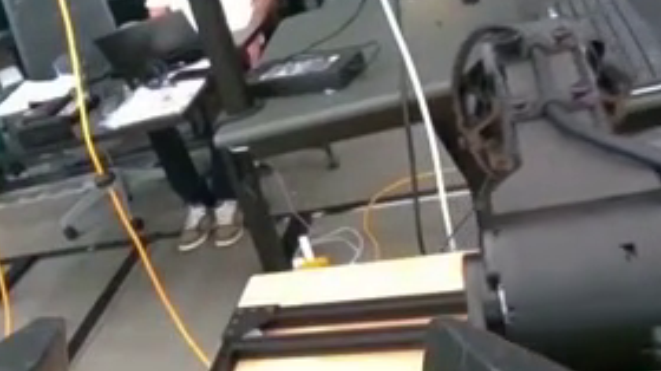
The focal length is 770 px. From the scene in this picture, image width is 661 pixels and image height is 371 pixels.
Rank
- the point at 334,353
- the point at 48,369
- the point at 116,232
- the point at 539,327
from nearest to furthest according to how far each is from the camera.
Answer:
the point at 48,369 → the point at 539,327 → the point at 334,353 → the point at 116,232

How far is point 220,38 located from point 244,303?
0.436m

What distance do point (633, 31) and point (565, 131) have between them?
1029 mm

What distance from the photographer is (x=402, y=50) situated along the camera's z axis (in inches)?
48.80

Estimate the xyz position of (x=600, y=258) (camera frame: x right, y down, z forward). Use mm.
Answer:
(85, 24, 268)

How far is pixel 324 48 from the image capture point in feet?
4.612

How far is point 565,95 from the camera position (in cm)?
35.7

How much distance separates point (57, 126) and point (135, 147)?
1.872 metres

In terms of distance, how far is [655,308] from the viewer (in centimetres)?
26.0

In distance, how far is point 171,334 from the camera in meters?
2.878

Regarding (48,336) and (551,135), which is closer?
(48,336)

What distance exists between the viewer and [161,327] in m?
2.944

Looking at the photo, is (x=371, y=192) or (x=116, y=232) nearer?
(x=371, y=192)

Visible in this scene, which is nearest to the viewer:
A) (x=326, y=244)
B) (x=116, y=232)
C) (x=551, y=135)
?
(x=551, y=135)

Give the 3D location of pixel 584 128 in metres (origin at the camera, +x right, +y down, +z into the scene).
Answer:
(0.100, -0.022, 0.337)

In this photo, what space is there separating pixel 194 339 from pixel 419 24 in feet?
5.687

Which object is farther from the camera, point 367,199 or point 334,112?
point 367,199

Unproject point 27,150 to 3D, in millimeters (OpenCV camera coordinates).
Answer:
(-1026, -124, 2461)

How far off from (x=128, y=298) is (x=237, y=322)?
238.9 centimetres

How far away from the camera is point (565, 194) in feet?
1.003

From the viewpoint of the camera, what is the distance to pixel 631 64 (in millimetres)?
1184

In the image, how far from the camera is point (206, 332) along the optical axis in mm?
2832

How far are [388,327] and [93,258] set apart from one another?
3031mm
